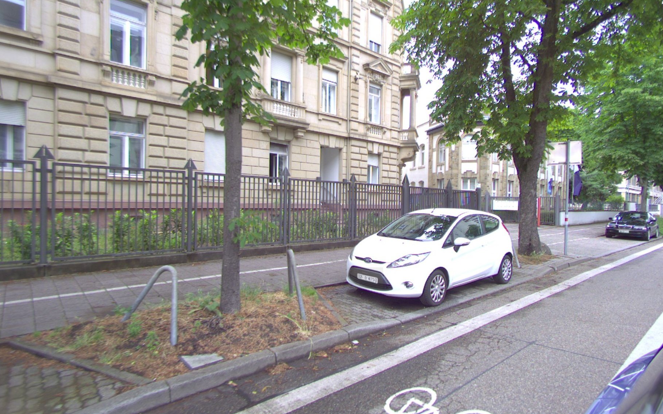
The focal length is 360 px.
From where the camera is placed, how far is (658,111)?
2191 cm

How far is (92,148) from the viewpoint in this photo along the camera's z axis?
1154 cm

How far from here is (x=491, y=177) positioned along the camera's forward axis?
30.2 meters

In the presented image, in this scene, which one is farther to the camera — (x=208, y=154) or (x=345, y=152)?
(x=345, y=152)

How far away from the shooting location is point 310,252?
9.72 m

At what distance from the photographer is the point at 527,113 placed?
33.2ft

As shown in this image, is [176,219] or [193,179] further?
[193,179]

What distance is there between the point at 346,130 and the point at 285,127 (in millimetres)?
3870

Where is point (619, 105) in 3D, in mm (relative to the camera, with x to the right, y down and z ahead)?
(16336, -5531, 20748)

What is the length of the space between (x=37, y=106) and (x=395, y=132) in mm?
16600

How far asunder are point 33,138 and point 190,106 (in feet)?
30.7

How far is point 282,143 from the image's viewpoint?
16.9 m

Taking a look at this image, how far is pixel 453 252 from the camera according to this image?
5.96 meters

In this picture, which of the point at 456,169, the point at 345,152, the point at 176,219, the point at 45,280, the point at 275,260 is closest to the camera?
the point at 45,280

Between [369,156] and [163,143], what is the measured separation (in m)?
11.1

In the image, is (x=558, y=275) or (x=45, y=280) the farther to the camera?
(x=558, y=275)

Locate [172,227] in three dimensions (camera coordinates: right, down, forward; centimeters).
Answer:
(-360, 44, 816)

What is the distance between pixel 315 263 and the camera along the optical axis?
834cm

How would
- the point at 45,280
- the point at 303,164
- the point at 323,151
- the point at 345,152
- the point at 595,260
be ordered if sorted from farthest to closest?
the point at 323,151, the point at 345,152, the point at 303,164, the point at 595,260, the point at 45,280

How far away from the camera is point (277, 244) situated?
9.69 m

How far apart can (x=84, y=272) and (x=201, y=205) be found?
7.57 m

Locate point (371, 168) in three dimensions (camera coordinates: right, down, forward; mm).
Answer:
(2251, -2091, 20679)

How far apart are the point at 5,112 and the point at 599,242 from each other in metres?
21.7
